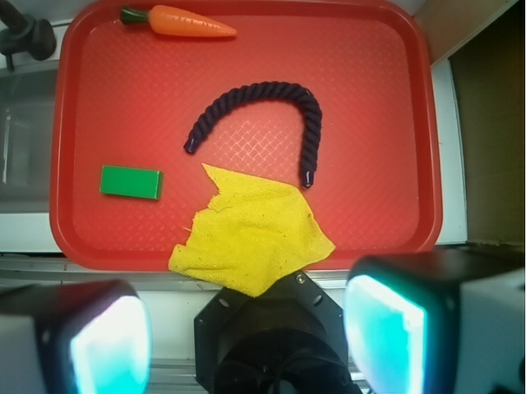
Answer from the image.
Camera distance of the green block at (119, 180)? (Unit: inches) I'd estimate 10.6 inches.
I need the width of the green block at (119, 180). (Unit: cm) About 2.8 centimetres across.
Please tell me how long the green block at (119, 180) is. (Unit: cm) close to 6.1 centimetres
